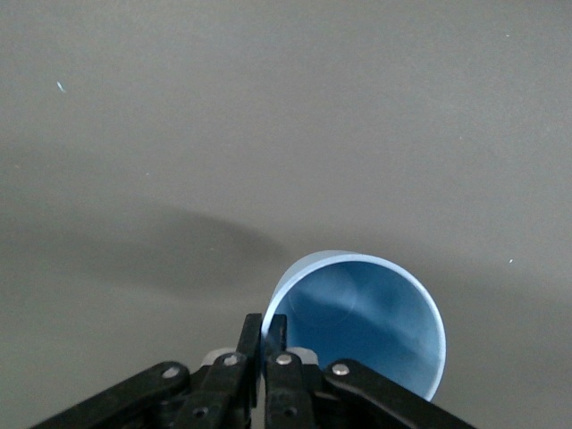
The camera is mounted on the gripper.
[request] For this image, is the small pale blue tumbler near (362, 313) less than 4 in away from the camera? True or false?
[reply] False
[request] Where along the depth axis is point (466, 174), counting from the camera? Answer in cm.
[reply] Around 31.2 cm
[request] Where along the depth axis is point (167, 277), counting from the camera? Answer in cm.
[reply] Around 32.0 cm
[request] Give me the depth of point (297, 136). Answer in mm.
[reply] Around 294 mm
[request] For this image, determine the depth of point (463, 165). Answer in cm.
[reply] Around 31.0 cm
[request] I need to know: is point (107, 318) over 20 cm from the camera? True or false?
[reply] True
